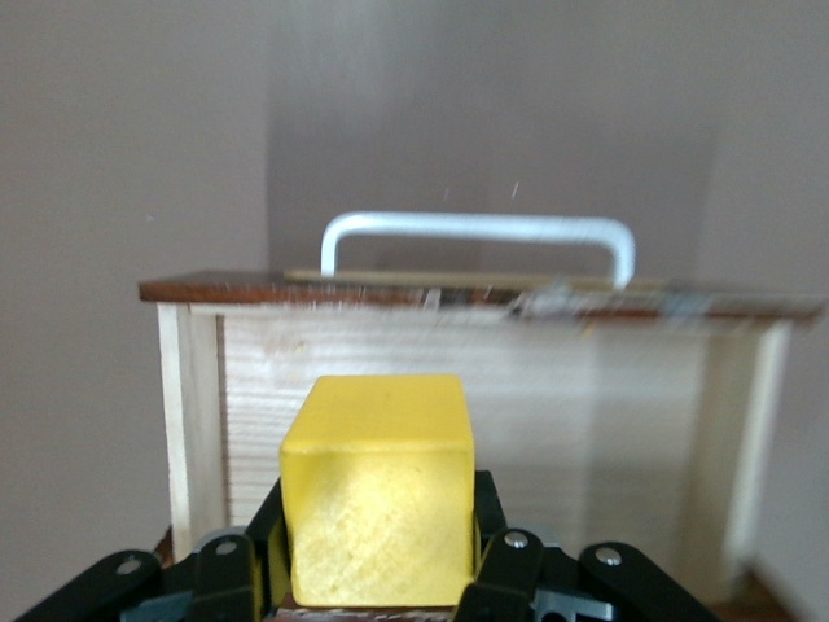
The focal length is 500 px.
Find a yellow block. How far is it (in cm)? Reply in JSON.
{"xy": [378, 447], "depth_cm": 12.6}
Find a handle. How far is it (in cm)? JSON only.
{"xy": [542, 230], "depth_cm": 27.1}
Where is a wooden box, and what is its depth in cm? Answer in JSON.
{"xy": [623, 404], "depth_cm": 32.3}
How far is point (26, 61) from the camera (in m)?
0.36
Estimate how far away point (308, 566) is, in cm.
13.1
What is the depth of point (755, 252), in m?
0.41
